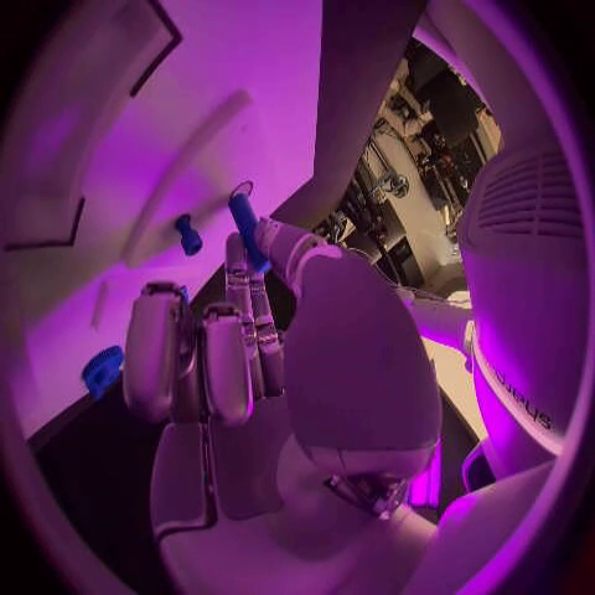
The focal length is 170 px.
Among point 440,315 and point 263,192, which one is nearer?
point 263,192

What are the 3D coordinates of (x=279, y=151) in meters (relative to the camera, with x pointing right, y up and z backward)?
(-0.011, 0.098, -0.120)

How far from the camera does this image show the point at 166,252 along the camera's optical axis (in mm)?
105

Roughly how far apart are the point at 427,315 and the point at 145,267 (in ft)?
1.84

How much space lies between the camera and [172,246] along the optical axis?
0.11 metres

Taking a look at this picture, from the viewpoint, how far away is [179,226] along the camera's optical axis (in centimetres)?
9.2

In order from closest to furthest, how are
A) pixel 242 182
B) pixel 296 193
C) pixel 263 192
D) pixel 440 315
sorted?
pixel 242 182
pixel 263 192
pixel 296 193
pixel 440 315

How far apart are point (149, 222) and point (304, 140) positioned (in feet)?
0.45

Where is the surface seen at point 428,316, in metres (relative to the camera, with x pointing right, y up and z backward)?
(0.374, -0.043, -0.372)

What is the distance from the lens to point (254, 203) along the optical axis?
0.16 metres

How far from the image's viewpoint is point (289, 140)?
116 millimetres

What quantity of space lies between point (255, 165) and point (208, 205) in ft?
0.14

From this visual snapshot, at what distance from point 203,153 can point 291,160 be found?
10.1 cm

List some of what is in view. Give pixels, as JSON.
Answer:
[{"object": "small blue peg", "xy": [247, 228]}]

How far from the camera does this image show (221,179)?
9.4 centimetres

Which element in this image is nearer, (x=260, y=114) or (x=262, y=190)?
(x=260, y=114)

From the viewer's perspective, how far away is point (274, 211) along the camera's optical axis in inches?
8.69

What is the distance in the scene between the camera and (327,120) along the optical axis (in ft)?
0.40
